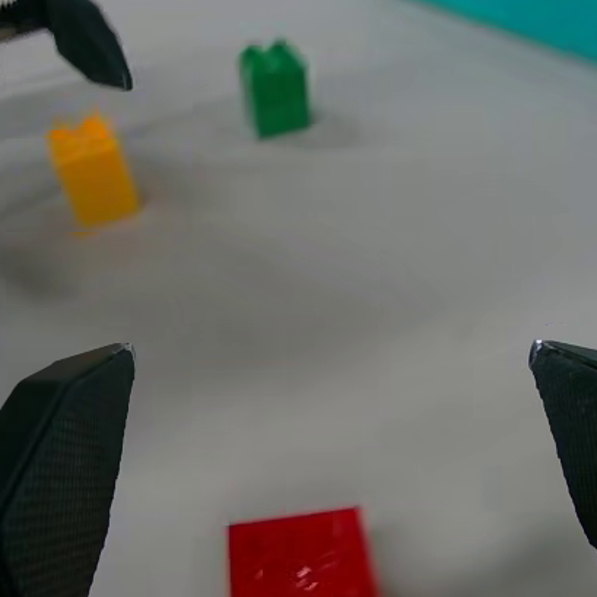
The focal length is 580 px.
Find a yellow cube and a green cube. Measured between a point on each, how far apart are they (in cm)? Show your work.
Yellow cube: at (89, 164), depth ≈ 24.8 cm
Green cube: at (275, 86), depth ≈ 29.7 cm
Offset in the image plane ≈ 9.5 cm
Depth offset = 29.7 − 24.8 = 4.9 cm
Total distance = √(offset in the image plane² + depth offset²) = √(9.5² + 4.9²) = 10.7 cm
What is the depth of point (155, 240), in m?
0.258
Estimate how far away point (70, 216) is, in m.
0.277
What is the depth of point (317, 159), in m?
0.297
